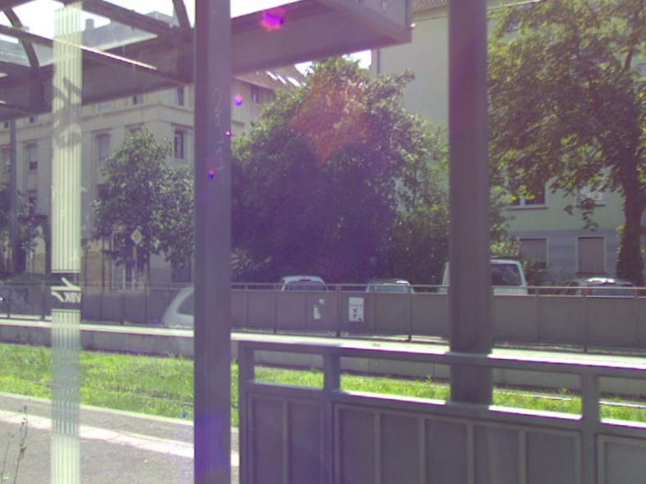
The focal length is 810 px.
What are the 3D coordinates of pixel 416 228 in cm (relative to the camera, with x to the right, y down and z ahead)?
(293, -42, 2762)

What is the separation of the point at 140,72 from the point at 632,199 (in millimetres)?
35786

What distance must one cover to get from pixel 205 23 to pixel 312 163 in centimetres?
2600

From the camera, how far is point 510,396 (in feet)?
32.7

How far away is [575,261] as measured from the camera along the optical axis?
38944 mm

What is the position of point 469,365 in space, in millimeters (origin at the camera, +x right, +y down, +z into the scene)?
(1929, 1632, 11668)

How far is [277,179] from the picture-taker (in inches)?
1112

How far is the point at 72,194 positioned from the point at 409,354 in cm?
949

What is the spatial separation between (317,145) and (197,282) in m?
25.7

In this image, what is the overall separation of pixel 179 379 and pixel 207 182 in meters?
8.38

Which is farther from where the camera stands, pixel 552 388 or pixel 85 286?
pixel 552 388

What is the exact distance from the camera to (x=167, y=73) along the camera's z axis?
4.72m

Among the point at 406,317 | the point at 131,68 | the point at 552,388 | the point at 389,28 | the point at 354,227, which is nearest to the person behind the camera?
the point at 389,28

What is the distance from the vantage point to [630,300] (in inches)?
517

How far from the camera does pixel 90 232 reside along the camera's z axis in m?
3.01

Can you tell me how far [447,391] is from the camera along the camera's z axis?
397 inches

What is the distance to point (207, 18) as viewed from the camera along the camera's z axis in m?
2.62

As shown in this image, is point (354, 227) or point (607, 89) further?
point (354, 227)

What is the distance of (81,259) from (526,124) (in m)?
23.9

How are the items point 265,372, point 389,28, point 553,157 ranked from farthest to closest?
1. point 553,157
2. point 265,372
3. point 389,28

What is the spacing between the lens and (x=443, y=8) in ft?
7.72

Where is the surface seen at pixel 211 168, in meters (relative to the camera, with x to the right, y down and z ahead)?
(-0.36, -0.23, 2.60)

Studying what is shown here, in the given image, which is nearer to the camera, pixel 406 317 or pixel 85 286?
pixel 85 286
